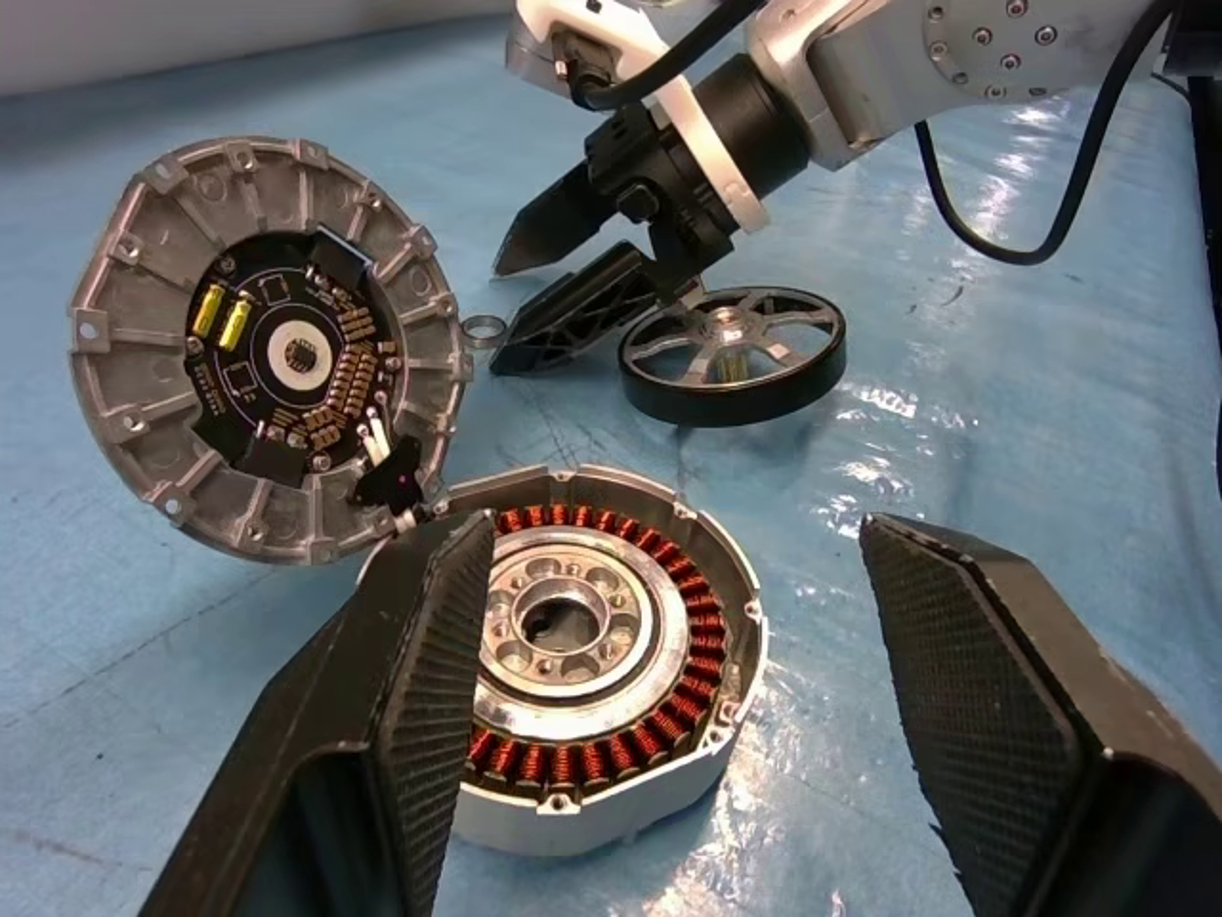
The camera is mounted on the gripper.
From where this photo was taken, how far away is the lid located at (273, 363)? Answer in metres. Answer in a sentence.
The lid located at (273, 363) appears at a camera distance of 0.163 m.
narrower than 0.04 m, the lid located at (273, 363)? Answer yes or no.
no
